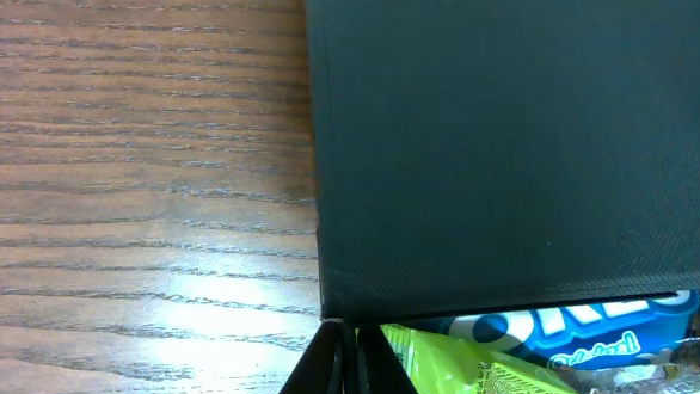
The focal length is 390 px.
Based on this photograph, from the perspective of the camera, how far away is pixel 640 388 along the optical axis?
0.13 metres

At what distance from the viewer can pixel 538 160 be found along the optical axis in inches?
3.52

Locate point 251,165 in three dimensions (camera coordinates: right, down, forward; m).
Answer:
(-0.038, -0.012, 0.151)

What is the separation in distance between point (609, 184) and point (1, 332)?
0.703 feet

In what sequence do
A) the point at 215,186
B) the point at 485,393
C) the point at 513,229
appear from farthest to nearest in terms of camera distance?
the point at 215,186 → the point at 485,393 → the point at 513,229

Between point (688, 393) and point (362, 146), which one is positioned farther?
point (688, 393)

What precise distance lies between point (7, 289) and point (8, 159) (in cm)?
5.1

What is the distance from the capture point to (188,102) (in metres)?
0.14

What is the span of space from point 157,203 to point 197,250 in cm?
2.4

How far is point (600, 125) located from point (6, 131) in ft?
0.63

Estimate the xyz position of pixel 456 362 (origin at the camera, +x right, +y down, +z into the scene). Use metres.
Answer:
(0.033, 0.051, 0.118)

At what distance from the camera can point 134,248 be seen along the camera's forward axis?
151 millimetres

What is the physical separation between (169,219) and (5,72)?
7.5cm

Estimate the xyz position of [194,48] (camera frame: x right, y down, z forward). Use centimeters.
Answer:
(-5.7, -5.4, 14.2)

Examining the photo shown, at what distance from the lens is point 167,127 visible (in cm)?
14.5

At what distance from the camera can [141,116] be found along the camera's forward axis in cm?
14.4

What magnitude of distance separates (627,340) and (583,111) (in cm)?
8.4

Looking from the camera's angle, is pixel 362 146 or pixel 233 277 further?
pixel 233 277

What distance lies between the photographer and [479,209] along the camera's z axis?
0.08 m

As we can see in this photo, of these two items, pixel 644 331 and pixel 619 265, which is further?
pixel 644 331

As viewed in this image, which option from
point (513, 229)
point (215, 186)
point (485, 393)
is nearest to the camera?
point (513, 229)

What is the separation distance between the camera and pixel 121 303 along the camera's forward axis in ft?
0.50

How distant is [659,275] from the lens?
0.274 ft
